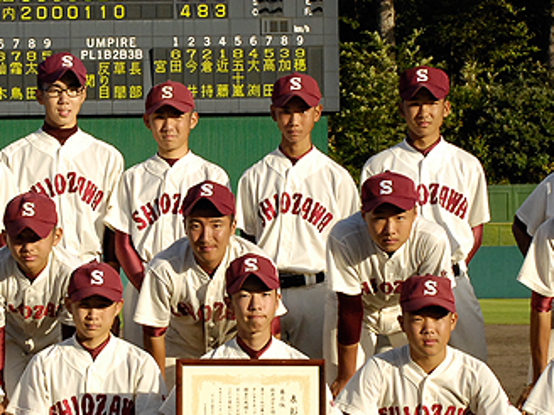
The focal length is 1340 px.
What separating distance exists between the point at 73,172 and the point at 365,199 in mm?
1615

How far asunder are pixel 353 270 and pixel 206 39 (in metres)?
14.0

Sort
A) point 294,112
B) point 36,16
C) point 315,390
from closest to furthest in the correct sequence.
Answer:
1. point 315,390
2. point 294,112
3. point 36,16

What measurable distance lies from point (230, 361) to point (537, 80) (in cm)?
3391

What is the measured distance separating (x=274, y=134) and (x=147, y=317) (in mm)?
15991

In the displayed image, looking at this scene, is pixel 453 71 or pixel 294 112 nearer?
pixel 294 112

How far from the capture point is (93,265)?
211 inches

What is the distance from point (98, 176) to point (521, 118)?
30.1m

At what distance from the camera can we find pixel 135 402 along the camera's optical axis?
17.5 feet

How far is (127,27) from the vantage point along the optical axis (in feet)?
63.5

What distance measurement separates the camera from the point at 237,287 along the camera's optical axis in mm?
5267

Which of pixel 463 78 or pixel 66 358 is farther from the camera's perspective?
pixel 463 78

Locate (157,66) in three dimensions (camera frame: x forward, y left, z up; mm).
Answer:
(19363, 1712, 2032)

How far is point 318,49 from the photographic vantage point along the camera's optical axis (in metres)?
19.7

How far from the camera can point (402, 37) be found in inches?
1603

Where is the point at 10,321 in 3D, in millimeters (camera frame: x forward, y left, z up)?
(5979, 1199, -515)

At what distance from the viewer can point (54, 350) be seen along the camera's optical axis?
538 centimetres

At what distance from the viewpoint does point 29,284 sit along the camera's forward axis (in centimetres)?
585

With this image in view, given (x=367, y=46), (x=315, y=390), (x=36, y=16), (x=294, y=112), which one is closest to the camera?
(x=315, y=390)

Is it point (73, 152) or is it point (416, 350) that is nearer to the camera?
point (416, 350)

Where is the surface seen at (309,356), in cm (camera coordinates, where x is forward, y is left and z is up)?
(628, -15, -69)

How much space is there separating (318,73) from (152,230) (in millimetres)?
13594

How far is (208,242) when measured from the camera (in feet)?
18.5
